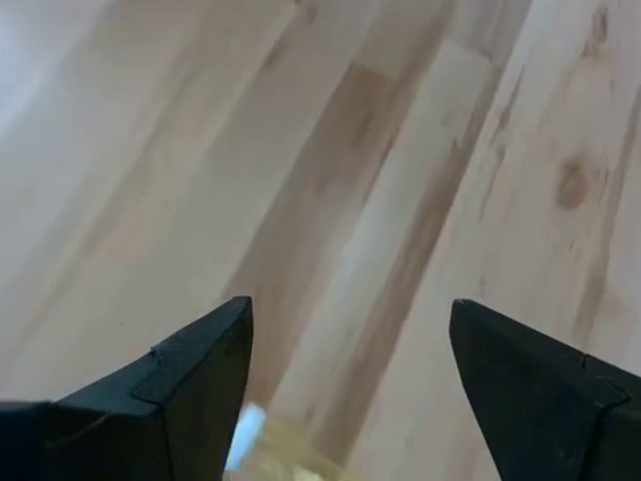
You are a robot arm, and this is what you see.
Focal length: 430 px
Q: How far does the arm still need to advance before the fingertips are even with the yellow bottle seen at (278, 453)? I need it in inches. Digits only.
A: 2.0
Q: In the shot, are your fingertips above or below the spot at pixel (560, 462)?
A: above
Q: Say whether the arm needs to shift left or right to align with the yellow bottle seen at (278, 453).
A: left
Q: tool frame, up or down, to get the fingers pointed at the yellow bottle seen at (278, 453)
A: down
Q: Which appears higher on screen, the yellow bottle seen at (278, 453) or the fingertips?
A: the fingertips
